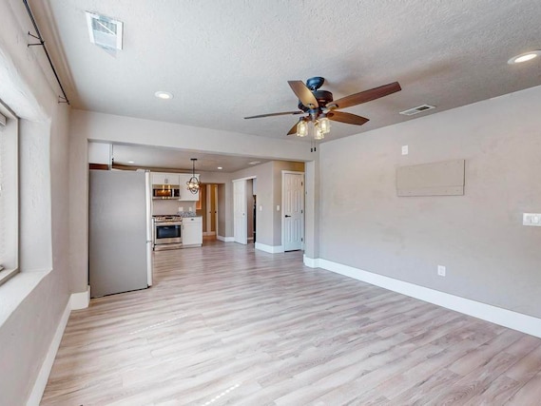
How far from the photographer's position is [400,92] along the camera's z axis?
2.92 m

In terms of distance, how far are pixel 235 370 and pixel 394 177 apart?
337cm

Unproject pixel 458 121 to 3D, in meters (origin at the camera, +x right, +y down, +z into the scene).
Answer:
(2.32, -1.01, 3.38)

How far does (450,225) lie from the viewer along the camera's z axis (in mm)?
3478

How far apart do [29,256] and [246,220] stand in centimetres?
680

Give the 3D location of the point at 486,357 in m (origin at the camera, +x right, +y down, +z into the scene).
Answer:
(1.88, 1.34, 2.37)

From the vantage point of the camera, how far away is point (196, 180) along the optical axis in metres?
8.77

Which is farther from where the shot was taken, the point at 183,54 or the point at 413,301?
the point at 413,301

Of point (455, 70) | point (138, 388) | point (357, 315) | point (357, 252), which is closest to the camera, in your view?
point (138, 388)

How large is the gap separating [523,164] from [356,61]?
216cm

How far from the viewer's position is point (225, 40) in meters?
2.03

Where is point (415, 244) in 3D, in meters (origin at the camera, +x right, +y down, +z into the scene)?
(2.05, 0.59, 3.88)

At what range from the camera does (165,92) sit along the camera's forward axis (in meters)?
2.97

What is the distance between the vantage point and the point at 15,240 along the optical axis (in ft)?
7.21

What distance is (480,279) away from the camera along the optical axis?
3.18 m

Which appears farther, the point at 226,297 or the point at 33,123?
the point at 226,297

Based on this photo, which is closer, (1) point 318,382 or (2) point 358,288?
(1) point 318,382

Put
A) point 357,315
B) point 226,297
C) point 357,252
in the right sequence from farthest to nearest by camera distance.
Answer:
1. point 357,252
2. point 226,297
3. point 357,315

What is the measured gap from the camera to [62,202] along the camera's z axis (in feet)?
9.93

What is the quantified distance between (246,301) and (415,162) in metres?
3.03

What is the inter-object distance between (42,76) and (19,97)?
40 cm

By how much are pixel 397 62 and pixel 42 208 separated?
318cm

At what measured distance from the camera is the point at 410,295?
391 cm
